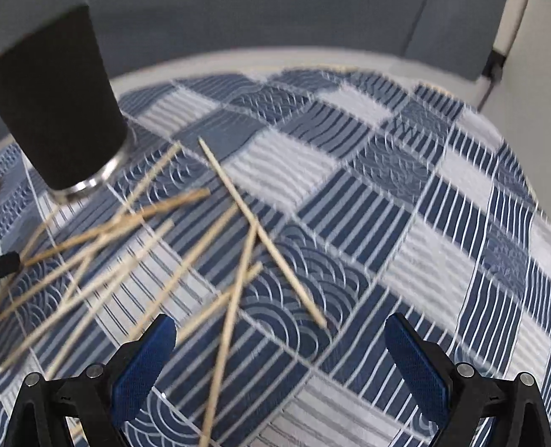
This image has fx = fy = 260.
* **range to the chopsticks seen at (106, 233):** 173 millimeters
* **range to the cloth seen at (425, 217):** 192 millimeters
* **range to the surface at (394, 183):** 210 millimeters
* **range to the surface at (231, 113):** 254 millimeters
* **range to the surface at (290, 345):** 138 millimeters
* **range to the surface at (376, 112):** 270 millimeters
